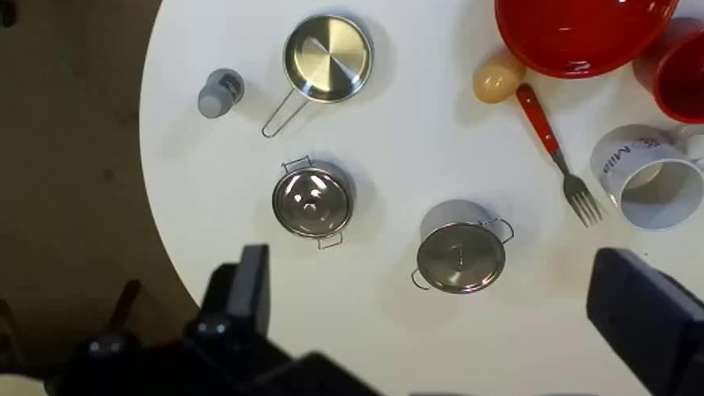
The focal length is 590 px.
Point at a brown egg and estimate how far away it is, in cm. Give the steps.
Location: (498, 77)
Endpoints: (478, 99), (517, 60)
Size in pixels = sqrt((517 - 478)^2 + (99 - 60)^2) = 55 px
Physical size ≈ 5.4 cm
Depth = focal length * physical size / size in pixels = 590 * 5.4 / 55 = 57.9 cm
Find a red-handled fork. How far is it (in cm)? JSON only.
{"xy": [540, 121], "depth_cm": 62.4}
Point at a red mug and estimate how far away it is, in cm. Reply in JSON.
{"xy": [697, 69], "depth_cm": 58.7}
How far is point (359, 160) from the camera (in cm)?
72.3
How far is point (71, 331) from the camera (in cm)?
201.6
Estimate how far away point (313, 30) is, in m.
0.645
